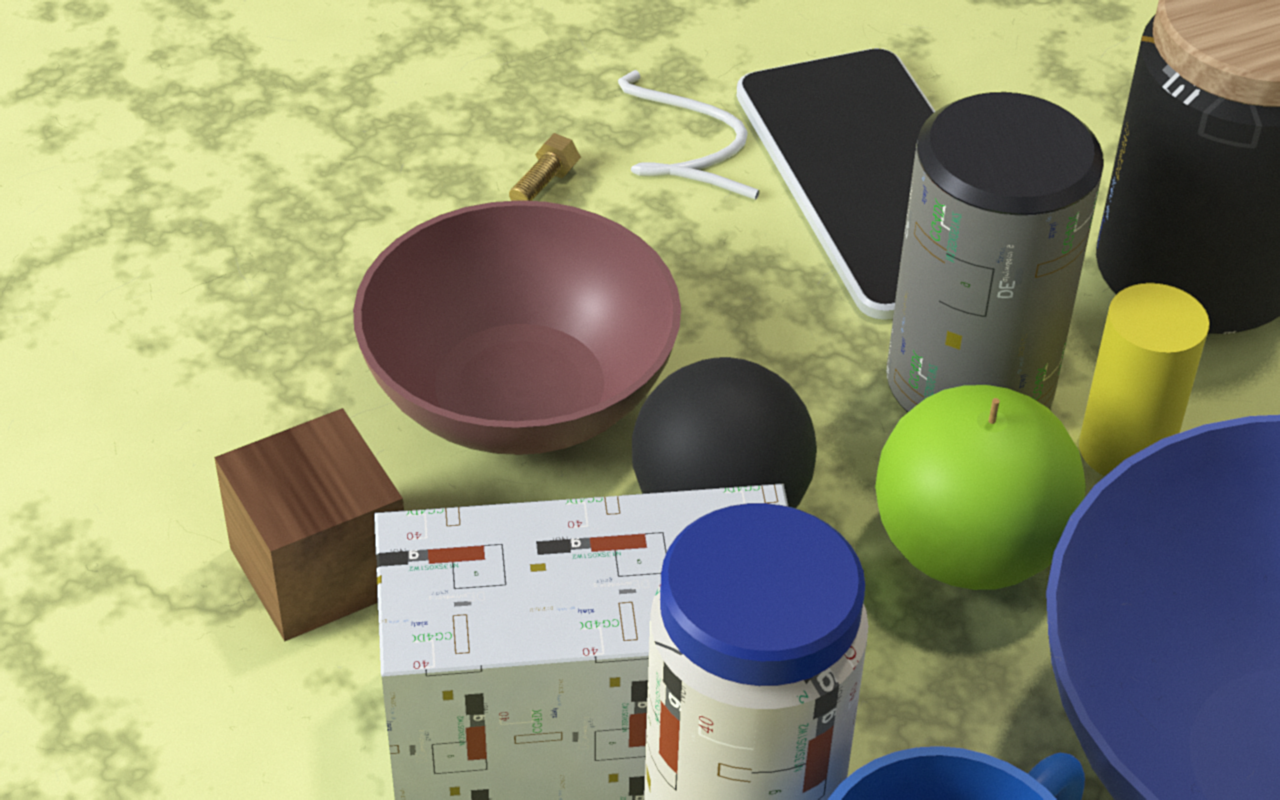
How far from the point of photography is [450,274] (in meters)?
0.894

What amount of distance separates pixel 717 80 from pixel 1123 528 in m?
0.336

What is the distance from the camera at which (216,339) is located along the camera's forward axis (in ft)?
2.952

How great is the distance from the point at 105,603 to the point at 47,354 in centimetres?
13.2

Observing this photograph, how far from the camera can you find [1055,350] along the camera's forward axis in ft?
2.772

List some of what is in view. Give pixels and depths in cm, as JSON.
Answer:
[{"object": "bowl", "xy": [517, 324], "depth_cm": 90.1}, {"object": "cube", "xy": [307, 520], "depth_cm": 77.0}]

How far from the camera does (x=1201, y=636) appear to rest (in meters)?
0.792

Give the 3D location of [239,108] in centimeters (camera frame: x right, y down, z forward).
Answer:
(-17.6, -12.8, 100.0)

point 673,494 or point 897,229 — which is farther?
point 897,229

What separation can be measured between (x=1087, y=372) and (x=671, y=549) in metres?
0.319

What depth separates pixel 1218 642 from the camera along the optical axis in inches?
31.22

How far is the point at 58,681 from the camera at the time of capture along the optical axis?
2.566 ft

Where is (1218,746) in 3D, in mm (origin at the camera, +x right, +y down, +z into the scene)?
(195, 117, 767)

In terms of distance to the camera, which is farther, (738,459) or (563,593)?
(738,459)

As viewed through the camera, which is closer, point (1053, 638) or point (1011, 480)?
point (1053, 638)

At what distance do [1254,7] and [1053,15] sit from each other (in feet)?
0.720

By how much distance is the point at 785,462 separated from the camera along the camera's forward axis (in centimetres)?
79.1

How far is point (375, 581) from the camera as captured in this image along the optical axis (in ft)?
2.624
